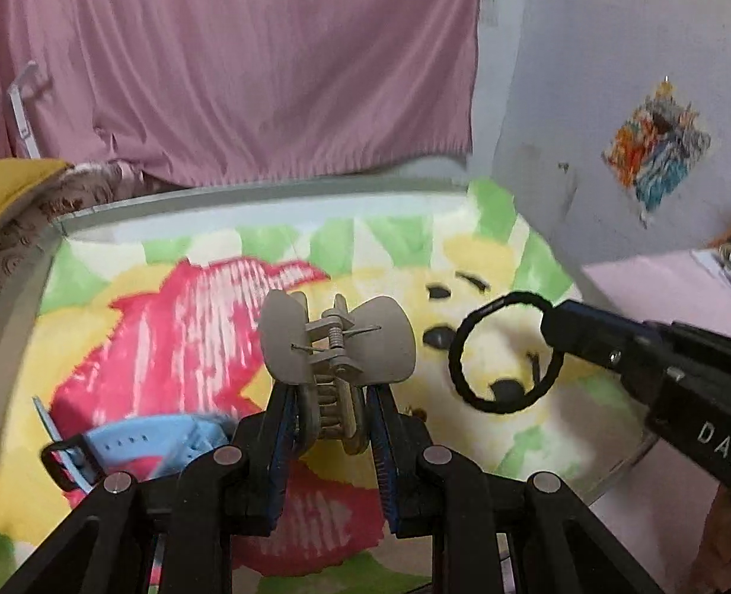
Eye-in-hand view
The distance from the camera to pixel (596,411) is 164 millimetres.
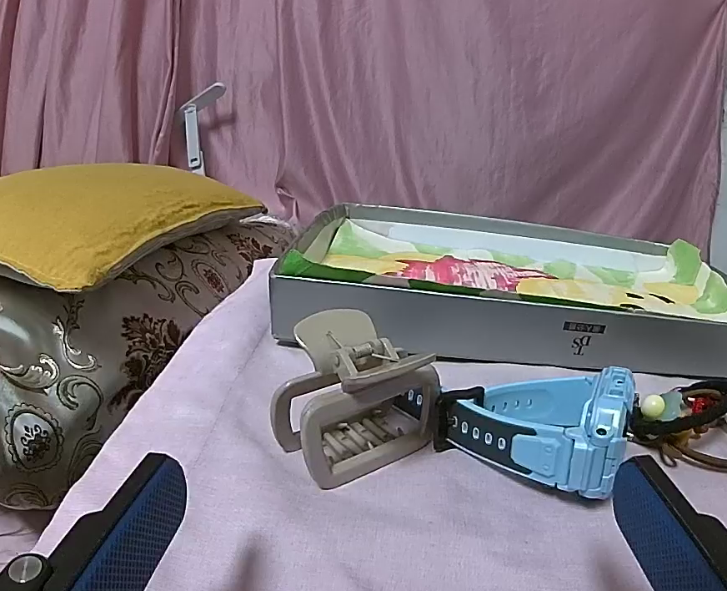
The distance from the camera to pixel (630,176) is 1298 millimetres.
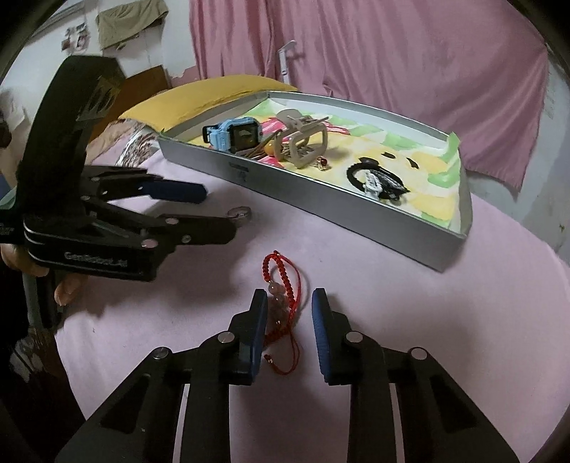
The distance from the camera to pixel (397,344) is 107 millimetres.
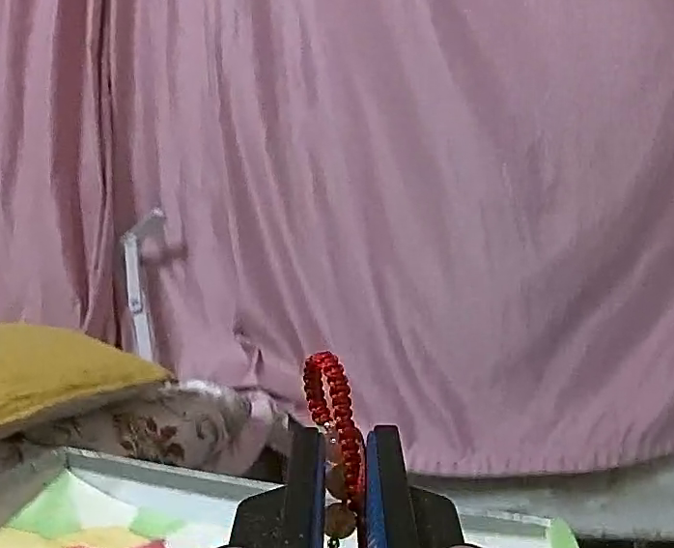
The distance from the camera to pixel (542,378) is 1205 millimetres.
